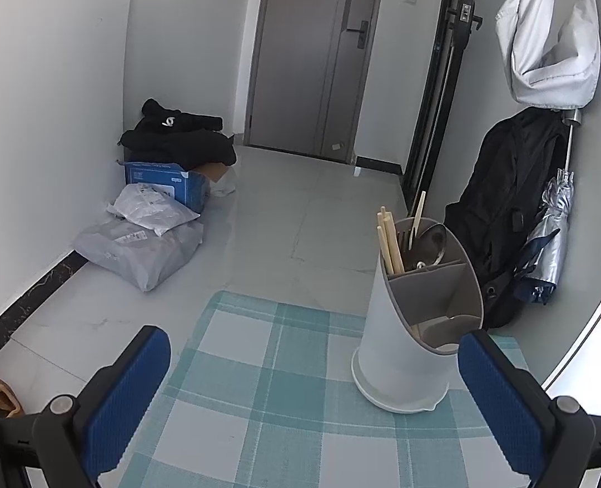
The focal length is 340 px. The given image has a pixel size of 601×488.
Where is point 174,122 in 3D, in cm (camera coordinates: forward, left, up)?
(118.7, 48.2, 46.1)

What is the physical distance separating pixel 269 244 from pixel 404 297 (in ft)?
3.58

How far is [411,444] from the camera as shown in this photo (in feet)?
0.92

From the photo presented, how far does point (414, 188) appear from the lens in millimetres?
2011

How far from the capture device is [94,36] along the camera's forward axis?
79.9 centimetres

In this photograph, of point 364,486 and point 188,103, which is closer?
point 364,486

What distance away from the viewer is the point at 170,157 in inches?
44.40

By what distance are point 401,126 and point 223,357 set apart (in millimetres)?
2311

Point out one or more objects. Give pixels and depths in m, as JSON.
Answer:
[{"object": "white utensil holder", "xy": [410, 335], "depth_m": 0.261}, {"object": "teal checked tablecloth", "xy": [290, 436], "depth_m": 0.281}, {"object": "black backpack", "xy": [501, 212], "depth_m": 0.480}, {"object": "blue box", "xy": [165, 179], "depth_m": 1.229}, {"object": "metal spoon", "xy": [433, 240], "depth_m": 0.322}]

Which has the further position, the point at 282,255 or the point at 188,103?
the point at 188,103

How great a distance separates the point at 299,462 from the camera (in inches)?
10.12

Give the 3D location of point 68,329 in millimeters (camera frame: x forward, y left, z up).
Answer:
(798, 665, -247)

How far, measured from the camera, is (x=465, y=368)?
0.10 metres

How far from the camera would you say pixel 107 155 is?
1074 mm

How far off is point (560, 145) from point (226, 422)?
2.019ft

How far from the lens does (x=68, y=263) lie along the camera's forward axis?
0.96 meters

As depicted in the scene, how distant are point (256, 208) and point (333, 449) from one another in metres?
1.42

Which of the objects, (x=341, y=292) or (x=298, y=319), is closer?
(x=298, y=319)
